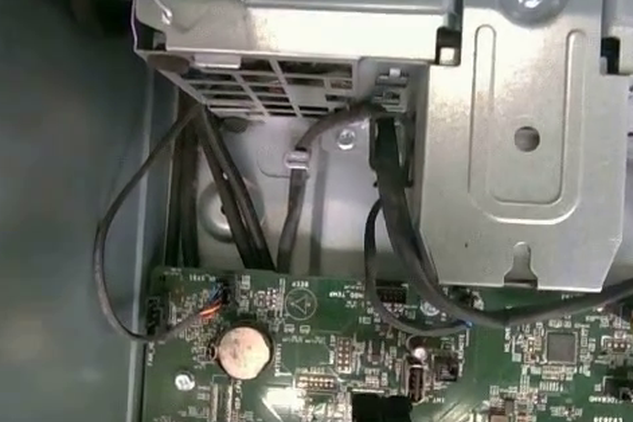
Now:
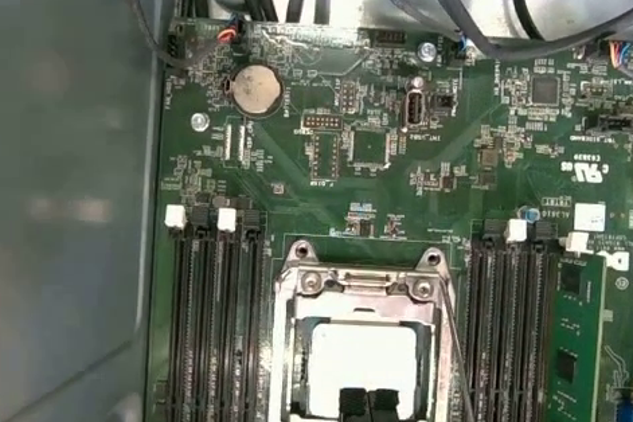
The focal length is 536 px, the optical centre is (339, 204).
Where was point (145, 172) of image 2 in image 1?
out of view
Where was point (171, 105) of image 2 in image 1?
[153, 361]
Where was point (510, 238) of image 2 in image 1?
out of view
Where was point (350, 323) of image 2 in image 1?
out of view
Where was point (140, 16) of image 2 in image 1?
[112, 319]
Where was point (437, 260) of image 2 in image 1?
out of view
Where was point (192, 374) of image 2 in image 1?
out of view
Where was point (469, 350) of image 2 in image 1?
out of view
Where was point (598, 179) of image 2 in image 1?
out of view
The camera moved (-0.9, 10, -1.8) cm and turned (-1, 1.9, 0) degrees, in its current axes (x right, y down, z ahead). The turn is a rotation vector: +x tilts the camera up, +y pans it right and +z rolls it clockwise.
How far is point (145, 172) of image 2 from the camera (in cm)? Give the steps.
Match in image 1: out of view, so can't triangulate
Depth by eye ≈ 21.7 cm
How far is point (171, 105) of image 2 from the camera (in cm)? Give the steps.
Match in image 1: (153, 361)
Lens distortion: small
Without the rotation = (153, 361) rotated by (1, -1.9, 0) degrees = (134, 353)
Parallax in y = 353 − 105 = 248 px
Pixels from centre = 353 − 204 = 149 px
Depth = (focal length × move down − pixels from centre × move ahead) / parallax = (536 × 10 − 149 × (-1.8)) / 248 = (5360 − (-268.2)) / 248 = 5628.2 / 248 = 22.7 cm
